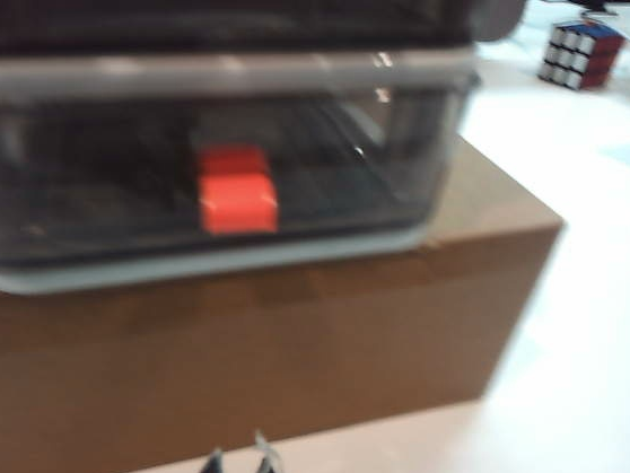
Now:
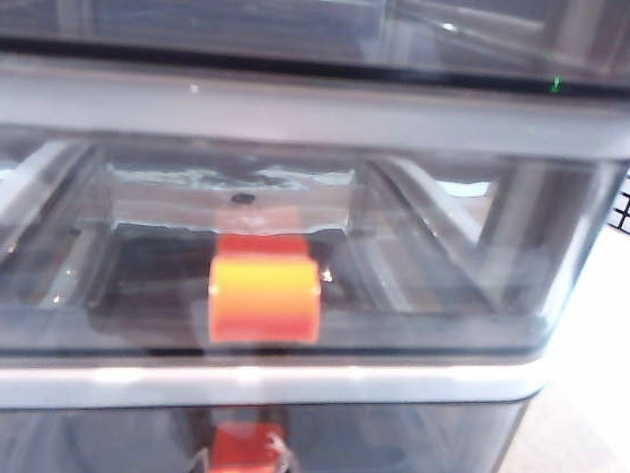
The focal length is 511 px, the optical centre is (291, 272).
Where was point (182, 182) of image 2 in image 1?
moved
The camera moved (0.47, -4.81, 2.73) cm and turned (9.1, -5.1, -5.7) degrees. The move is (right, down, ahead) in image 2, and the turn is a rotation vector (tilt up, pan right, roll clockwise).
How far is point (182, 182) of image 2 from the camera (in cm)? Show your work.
Same point in image 1: it moved, so can't triangulate
Estimated depth ~ 7.7 cm
